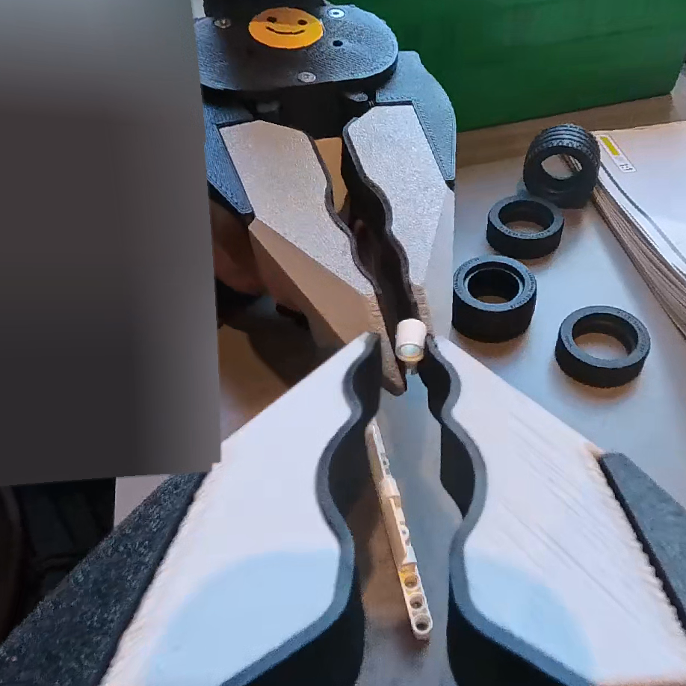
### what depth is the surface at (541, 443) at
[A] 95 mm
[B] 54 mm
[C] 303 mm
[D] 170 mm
A

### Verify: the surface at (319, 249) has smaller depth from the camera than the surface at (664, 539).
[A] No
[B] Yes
A

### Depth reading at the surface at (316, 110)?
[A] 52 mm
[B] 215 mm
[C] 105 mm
B

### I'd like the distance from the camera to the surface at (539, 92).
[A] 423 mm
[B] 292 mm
A

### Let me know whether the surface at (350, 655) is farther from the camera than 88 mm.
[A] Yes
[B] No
B

